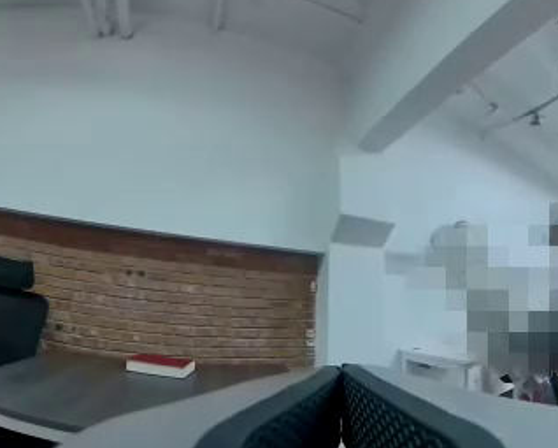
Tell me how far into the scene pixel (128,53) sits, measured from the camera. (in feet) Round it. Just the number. 6
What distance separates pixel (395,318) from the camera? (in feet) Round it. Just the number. 6
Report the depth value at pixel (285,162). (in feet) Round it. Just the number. 6
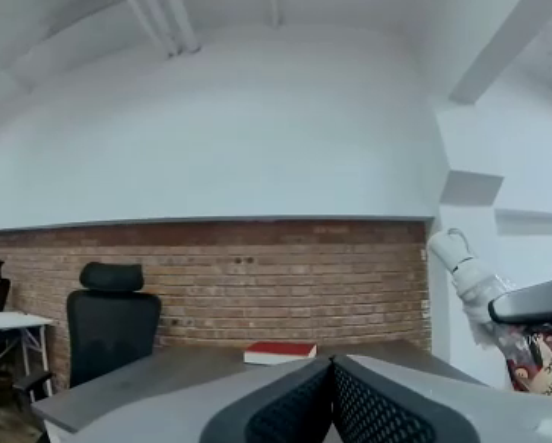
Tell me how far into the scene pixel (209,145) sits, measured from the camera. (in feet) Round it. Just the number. 5
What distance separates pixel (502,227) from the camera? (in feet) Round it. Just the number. 4
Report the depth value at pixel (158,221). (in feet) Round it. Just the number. 5
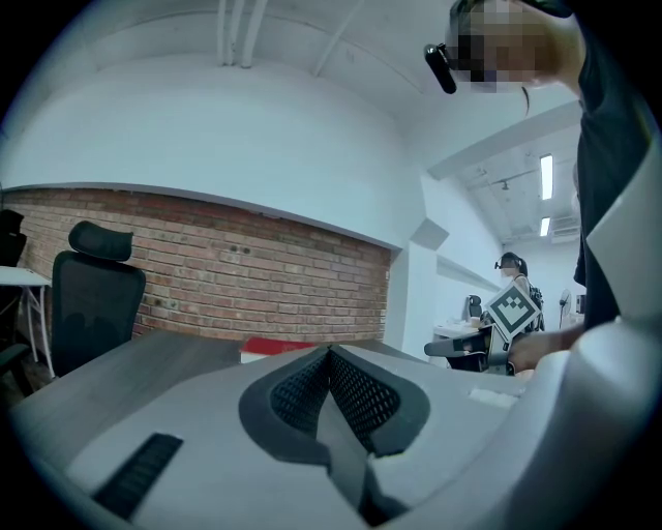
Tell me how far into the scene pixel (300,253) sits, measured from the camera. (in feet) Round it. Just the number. 3
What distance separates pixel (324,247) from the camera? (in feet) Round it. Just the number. 3
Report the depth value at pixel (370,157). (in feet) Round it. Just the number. 4
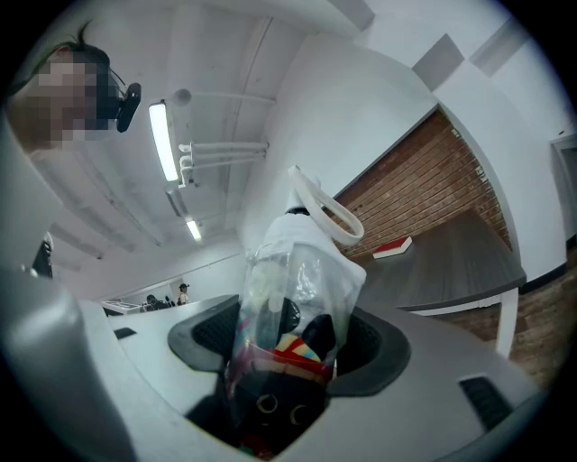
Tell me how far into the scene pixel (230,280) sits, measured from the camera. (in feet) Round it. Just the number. 15
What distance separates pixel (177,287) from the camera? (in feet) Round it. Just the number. 13
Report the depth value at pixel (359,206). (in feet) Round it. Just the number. 4
